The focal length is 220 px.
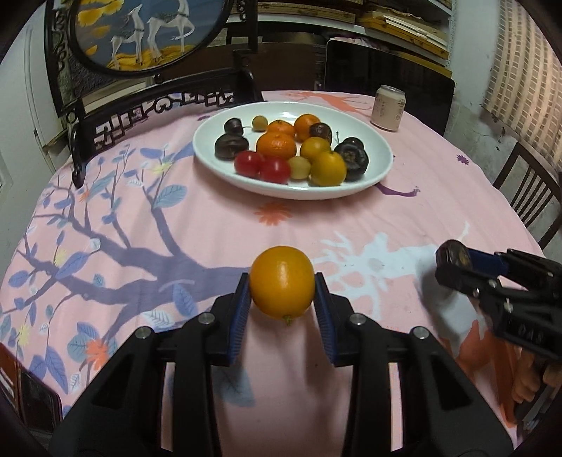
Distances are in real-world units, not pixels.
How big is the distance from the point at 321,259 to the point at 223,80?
391 millimetres

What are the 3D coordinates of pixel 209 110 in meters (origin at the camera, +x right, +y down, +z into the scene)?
(-0.148, -0.232, 0.387)

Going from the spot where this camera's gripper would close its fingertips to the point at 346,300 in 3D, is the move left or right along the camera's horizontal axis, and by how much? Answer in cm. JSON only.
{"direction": "right", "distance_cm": 3.0}

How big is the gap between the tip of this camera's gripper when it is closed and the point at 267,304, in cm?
3.3

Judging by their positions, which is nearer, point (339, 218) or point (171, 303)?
point (171, 303)

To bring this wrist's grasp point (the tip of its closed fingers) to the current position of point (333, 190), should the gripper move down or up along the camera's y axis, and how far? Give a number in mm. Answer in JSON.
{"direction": "up", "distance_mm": 62}

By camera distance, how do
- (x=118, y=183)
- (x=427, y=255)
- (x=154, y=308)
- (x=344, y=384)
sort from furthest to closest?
(x=118, y=183) > (x=427, y=255) > (x=154, y=308) > (x=344, y=384)

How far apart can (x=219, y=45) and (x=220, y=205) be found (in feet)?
3.391

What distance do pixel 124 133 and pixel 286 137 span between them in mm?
313

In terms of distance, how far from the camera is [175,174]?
231 mm

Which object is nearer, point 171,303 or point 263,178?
point 171,303

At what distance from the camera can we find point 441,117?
42.14 inches

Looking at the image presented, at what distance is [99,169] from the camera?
0.251 metres

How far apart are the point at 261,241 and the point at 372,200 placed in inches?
5.16

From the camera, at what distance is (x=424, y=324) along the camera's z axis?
0.128 m

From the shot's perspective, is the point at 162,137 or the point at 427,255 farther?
the point at 162,137

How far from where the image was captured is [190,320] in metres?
0.075

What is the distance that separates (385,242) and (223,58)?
3.590 feet

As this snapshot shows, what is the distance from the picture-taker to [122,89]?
0.735 metres

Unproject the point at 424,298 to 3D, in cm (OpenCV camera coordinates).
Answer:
(12.0, 6.3, 14.4)

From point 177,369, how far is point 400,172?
319 mm

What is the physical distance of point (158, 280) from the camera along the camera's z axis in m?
0.145

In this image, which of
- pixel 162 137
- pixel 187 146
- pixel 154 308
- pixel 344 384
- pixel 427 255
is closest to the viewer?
pixel 344 384

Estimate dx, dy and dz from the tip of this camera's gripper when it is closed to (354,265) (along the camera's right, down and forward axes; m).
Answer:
(0.060, 0.000, 0.035)

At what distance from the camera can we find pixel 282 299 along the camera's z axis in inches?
3.81

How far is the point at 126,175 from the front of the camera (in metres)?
0.235

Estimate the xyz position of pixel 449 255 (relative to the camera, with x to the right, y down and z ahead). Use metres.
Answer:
(0.126, 0.024, 0.124)
